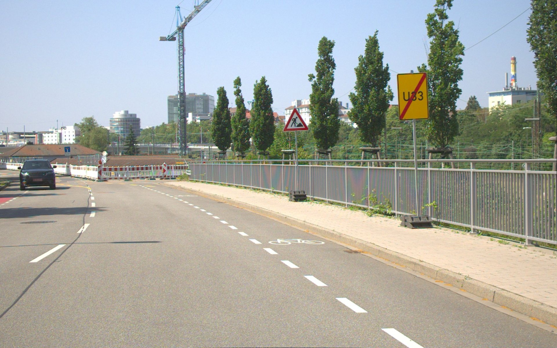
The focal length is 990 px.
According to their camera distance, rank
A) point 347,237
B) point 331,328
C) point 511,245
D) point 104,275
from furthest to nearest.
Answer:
point 347,237 > point 511,245 > point 104,275 > point 331,328

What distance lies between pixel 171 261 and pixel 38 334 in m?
6.34

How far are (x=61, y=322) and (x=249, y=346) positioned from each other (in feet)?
6.95

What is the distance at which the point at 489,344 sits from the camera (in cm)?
811

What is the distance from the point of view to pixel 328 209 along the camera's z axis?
1027 inches

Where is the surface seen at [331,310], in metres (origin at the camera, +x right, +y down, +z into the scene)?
(0.55, 1.40, 10.03)

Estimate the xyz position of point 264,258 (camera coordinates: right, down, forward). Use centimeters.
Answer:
(-19, 132, 1504)

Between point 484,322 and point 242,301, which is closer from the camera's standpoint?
point 484,322

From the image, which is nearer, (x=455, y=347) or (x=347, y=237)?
(x=455, y=347)

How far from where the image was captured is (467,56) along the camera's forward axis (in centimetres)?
2314

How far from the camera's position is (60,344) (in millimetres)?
8107

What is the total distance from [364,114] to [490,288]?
20.2 metres

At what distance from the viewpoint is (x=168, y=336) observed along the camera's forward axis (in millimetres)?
8440

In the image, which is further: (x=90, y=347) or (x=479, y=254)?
(x=479, y=254)

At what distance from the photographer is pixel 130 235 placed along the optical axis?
63.9ft

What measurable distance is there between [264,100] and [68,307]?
42025 millimetres

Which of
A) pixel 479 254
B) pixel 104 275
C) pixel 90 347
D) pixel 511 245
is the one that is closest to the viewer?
pixel 90 347

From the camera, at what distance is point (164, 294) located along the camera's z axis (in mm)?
11112

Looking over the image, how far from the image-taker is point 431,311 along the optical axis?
391 inches

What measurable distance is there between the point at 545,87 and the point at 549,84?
11 centimetres

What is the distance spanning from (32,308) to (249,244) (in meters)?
7.82

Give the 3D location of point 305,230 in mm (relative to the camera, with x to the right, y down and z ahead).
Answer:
(615, 1261, 20801)

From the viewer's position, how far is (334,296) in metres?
11.0
